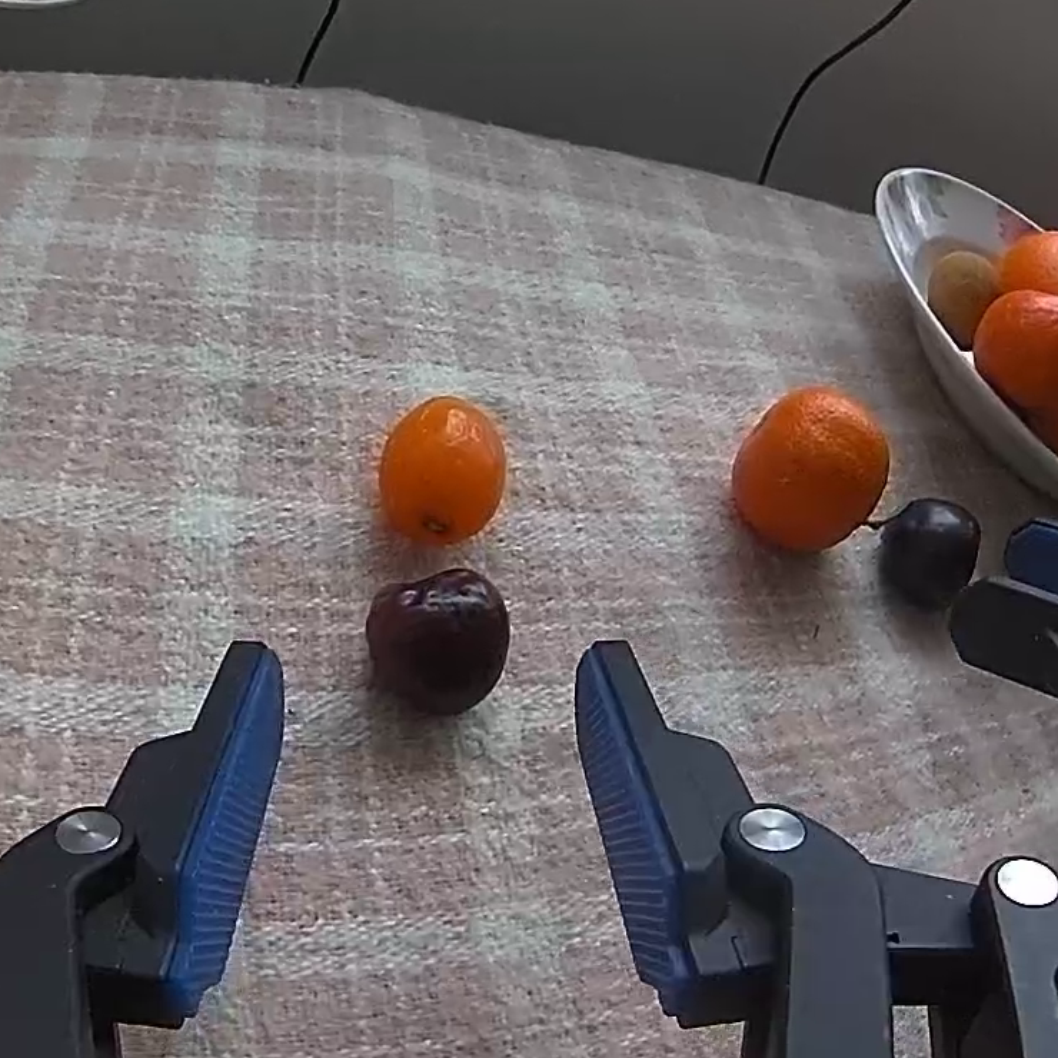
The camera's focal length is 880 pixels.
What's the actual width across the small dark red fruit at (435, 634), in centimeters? 2.3 cm
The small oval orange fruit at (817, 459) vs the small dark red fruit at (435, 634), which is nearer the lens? the small dark red fruit
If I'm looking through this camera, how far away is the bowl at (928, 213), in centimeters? 28.8 cm
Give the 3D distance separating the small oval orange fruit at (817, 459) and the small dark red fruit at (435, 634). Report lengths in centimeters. 9.0 cm
